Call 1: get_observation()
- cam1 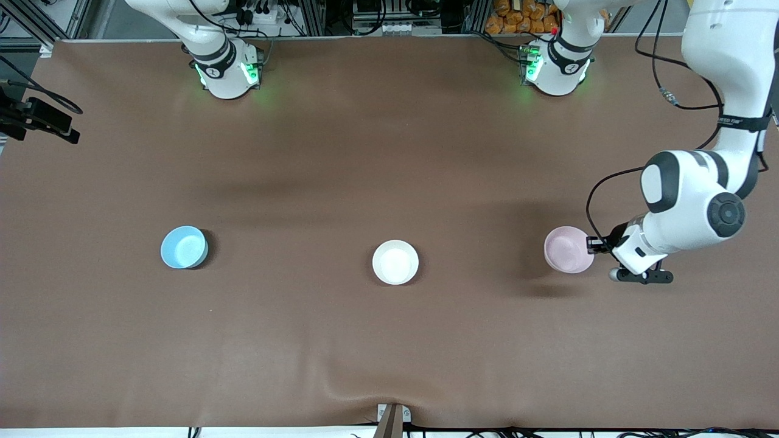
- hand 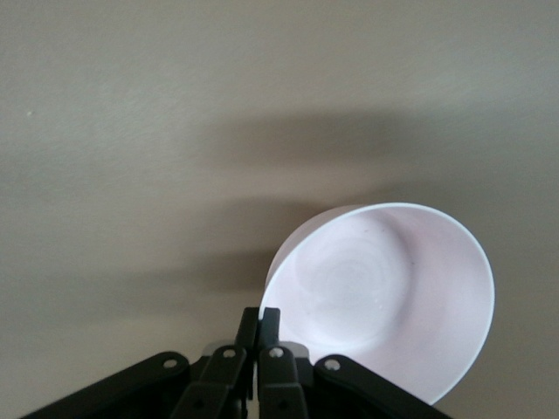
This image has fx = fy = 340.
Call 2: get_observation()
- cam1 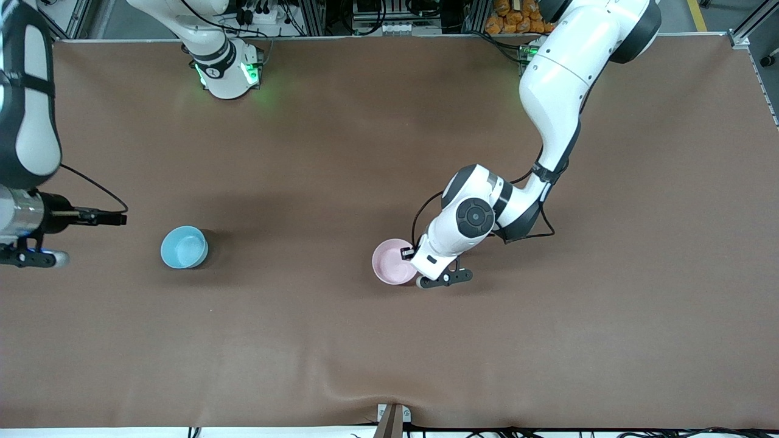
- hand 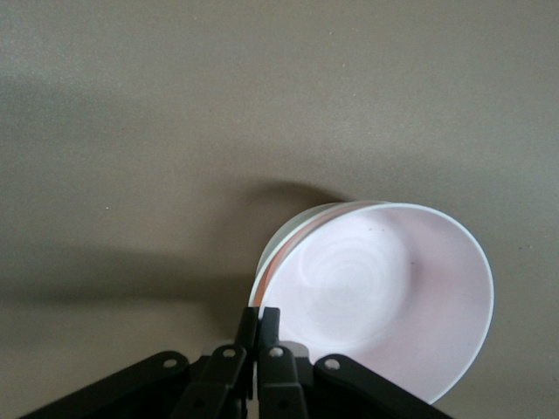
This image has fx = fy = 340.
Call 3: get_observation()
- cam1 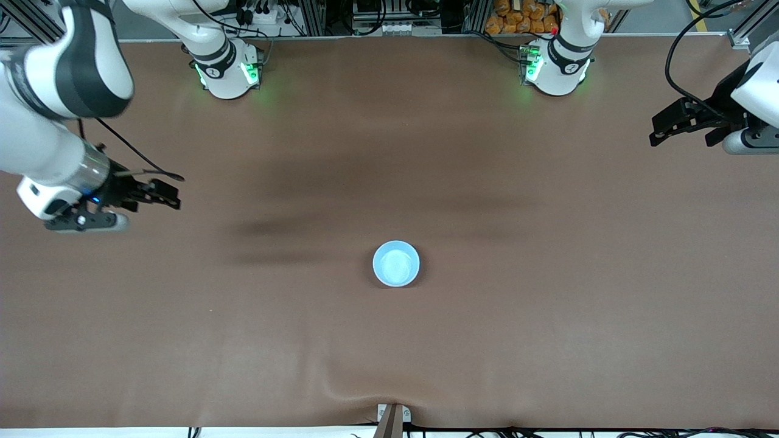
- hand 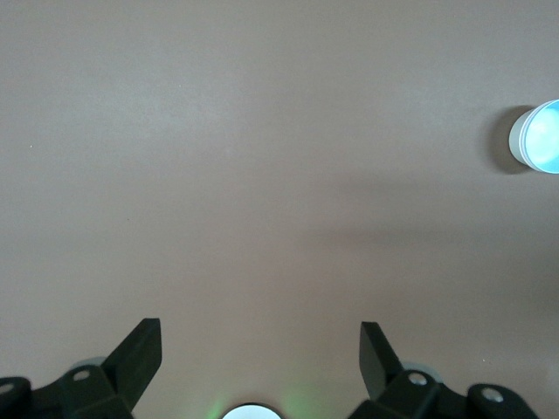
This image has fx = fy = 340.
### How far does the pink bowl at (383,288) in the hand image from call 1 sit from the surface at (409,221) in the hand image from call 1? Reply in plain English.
The real-world distance between the surface at (409,221) in the hand image from call 1 and the pink bowl at (383,288) in the hand image from call 1 is approximately 1.8 in.

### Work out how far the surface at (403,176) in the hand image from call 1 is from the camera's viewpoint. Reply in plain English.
The camera sees the surface at (403,176) in the hand image from call 1 at a depth of 8.5 in.

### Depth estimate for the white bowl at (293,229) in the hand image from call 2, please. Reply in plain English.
From the lens, the white bowl at (293,229) in the hand image from call 2 is about 6.5 in away.

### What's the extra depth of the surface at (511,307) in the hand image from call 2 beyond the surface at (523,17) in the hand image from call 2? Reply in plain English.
Along the viewing axis, the surface at (511,307) in the hand image from call 2 lies beyond the surface at (523,17) in the hand image from call 2 by 1.8 in.

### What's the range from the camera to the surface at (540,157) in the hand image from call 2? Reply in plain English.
The camera sees the surface at (540,157) in the hand image from call 2 at a depth of 9.1 in.

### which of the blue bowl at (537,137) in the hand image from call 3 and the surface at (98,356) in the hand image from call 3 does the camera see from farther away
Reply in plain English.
Of the blue bowl at (537,137) in the hand image from call 3 and the surface at (98,356) in the hand image from call 3, the camera is farther from the surface at (98,356) in the hand image from call 3.

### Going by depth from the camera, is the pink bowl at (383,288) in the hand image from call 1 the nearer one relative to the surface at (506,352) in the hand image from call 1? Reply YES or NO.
YES.

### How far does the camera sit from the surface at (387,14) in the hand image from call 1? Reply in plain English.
Looking through the camera, the surface at (387,14) in the hand image from call 1 is about 7.6 in away.

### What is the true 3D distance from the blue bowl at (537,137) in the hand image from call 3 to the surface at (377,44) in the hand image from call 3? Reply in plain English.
The straight-line distance between the blue bowl at (537,137) in the hand image from call 3 and the surface at (377,44) in the hand image from call 3 is 12.2 in.

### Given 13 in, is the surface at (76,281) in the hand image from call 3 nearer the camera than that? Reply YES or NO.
NO.

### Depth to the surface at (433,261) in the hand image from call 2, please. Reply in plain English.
From the lens, the surface at (433,261) in the hand image from call 2 is about 7.3 in away.

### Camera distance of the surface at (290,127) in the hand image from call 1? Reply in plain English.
The picture puts the surface at (290,127) in the hand image from call 1 at a depth of 8.0 in.

